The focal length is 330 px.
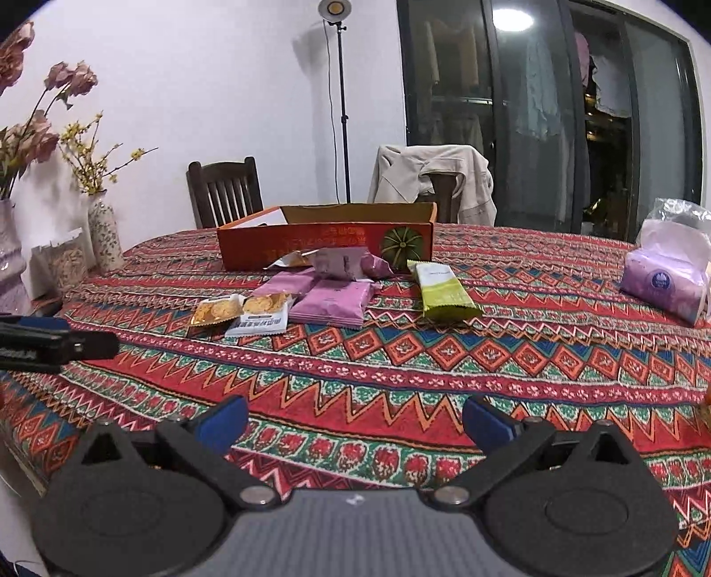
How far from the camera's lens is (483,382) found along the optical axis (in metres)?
0.220

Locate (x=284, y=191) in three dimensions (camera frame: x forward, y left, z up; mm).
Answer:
(1616, 380, 673)

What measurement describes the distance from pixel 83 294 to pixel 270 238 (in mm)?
387

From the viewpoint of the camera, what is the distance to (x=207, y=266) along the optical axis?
53.0 cm

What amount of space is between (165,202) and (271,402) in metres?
0.955

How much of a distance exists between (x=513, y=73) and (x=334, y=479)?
8.914 feet

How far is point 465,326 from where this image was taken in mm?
295

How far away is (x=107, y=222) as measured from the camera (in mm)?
554

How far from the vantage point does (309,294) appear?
0.332 m

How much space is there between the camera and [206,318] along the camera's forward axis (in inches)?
12.24

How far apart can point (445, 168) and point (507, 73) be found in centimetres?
147.2

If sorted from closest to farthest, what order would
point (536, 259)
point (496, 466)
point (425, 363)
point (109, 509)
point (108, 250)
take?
1. point (109, 509)
2. point (496, 466)
3. point (425, 363)
4. point (536, 259)
5. point (108, 250)

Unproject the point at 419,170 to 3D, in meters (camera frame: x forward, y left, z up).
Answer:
(1.259, -0.261, 0.624)

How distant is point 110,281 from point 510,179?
2.480 m

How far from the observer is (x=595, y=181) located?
262.0 cm

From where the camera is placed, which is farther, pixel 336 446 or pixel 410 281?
pixel 410 281

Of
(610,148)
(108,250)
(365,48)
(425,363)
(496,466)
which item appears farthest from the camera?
(610,148)

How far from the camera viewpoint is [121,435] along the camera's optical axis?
6.7 centimetres

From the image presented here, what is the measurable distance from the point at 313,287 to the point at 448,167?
3.729 feet

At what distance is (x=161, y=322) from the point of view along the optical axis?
0.337 meters

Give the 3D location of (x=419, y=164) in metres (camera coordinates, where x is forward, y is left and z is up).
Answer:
(1.252, -0.261, 0.651)

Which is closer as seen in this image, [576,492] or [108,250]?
[576,492]

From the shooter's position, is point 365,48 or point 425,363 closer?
point 425,363
